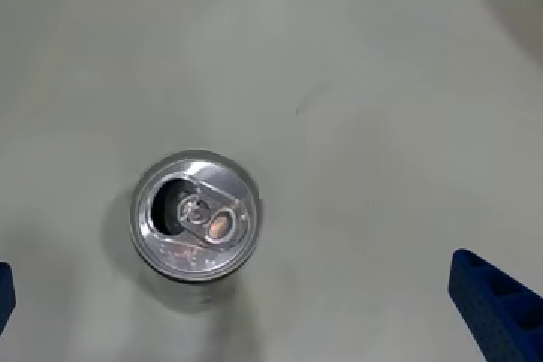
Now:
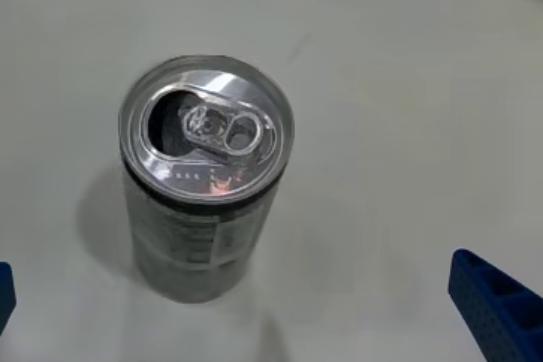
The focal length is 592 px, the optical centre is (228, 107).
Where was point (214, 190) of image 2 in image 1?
[195, 268]
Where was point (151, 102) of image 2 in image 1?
[156, 187]
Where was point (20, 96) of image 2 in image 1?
[68, 116]
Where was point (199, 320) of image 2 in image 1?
[188, 329]
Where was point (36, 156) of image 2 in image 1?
[76, 172]
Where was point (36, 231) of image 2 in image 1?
[69, 236]
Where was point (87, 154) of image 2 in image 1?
[117, 175]
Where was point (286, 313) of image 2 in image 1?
[258, 333]
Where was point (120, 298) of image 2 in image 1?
[128, 301]
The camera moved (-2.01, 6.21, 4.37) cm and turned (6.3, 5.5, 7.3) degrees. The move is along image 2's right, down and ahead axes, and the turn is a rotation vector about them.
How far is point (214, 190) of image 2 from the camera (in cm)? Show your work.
Match in image 1: (195, 268)
Lens distortion: small
Without the rotation = (195, 268) rotated by (-6.3, -5.5, -7.3) degrees = (161, 349)
Parallax in y = 349 - 190 = 159 px
Pixels from centre = 349 - 107 = 242 px
Depth = (focal length * move down - pixels from centre * move ahead) / parallax = (592 * 6.21 - 242 * 4.37) / 159 = (3676.32 - 1057.54) / 159 = 2618.78 / 159 = 16.5 cm
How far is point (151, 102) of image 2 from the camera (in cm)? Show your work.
Match in image 1: (156, 187)
Lens distortion: small
Without the rotation = (156, 187) rotated by (-6.3, -5.5, -7.3) degrees = (111, 269)
Parallax in y = 269 - 102 = 167 px
Pixels from centre = 269 - 107 = 162 px
Depth = (focal length * move down - pixels from centre * move ahead) / parallax = (592 * 6.21 - 162 * 4.37) / 167 = (3676.32 - 707.94) / 167 = 2968.38 / 167 = 17.8 cm
